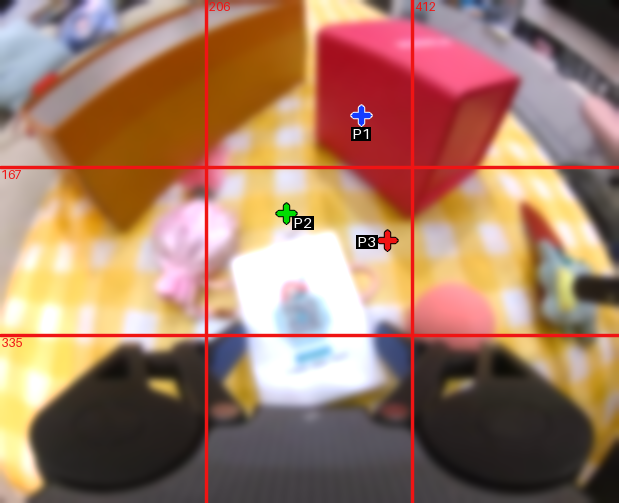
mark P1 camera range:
0.181 meters
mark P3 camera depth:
0.198 meters
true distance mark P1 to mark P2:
0.090 meters
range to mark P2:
0.209 meters
